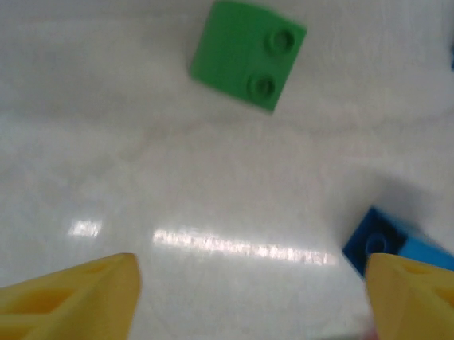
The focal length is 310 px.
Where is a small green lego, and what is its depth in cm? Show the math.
Location: (248, 54)
Edge pixels: (228, 94), (264, 7)
Size in pixels = √((264 - 228)² + (94 - 7)²) = 94 px
Actual size ≈ 3.0 cm
Distance from the camera = focal length × actual size / size in pixels = 310 × 3.0 / 94 = 9.9 cm
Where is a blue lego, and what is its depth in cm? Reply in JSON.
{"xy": [398, 248], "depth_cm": 14.4}
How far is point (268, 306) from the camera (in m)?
0.17
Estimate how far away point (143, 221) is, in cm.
14.4
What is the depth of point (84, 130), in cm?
12.7
